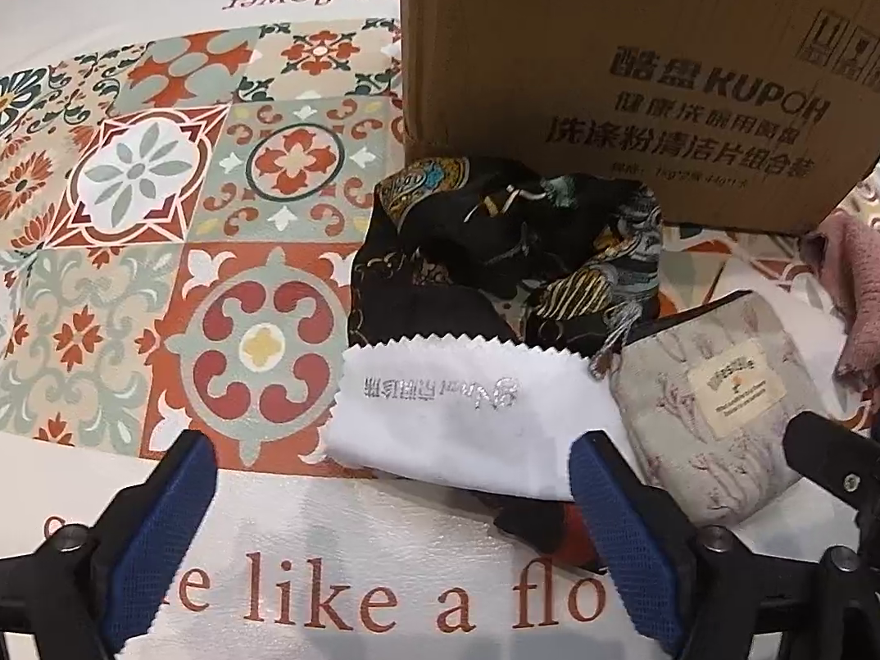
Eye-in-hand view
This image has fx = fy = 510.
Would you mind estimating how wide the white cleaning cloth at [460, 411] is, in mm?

47 mm

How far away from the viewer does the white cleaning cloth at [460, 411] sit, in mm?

152 mm

